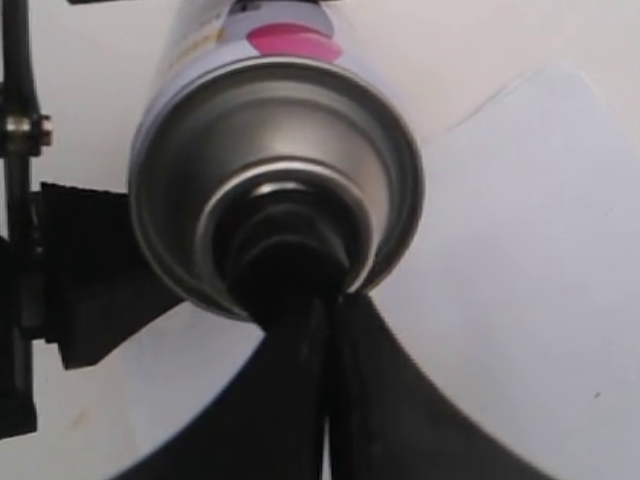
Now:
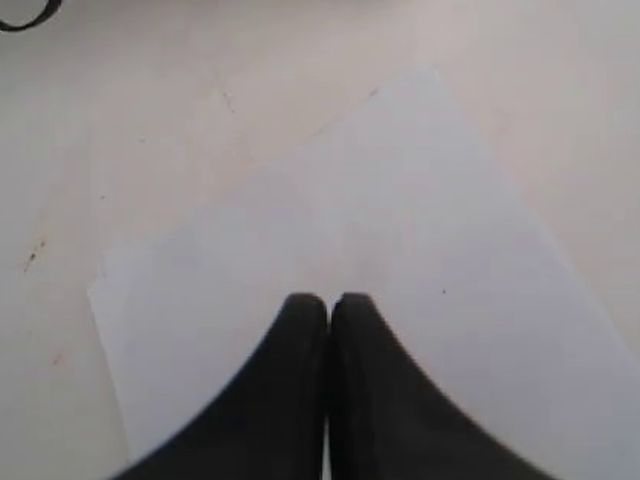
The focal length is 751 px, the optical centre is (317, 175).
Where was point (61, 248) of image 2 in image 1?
hidden
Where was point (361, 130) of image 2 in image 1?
[487, 137]
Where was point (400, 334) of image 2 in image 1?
[546, 433]
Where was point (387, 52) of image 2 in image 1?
[523, 31]
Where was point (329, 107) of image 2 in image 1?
[441, 102]
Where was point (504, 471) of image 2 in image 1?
on the gripper
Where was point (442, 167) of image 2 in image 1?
[605, 196]
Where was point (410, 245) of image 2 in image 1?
[559, 305]
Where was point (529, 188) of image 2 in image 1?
out of view
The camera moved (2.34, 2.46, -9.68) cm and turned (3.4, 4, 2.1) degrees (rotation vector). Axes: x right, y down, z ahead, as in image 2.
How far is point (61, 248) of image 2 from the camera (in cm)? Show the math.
In image 1: hidden, so can't triangulate
Depth by eye ≈ 45.9 cm
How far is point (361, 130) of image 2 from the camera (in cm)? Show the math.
In image 1: (487, 137)
Lens distortion: small
Corrected for the turn = (487, 137) rotated by (-3.4, -4, -2.1) degrees = (432, 177)
Parallax in x = 432 - 361 = 71 px
Pixels from centre = 432 - 317 = 115 px
Depth = (focal length * move right - pixels from centre * move ahead) / parallax = (751 * 2.34 - 115 * (-9.68)) / 71 = (1757.34 - (-1113.2)) / 71 = 2870.54 / 71 = 40.4 cm
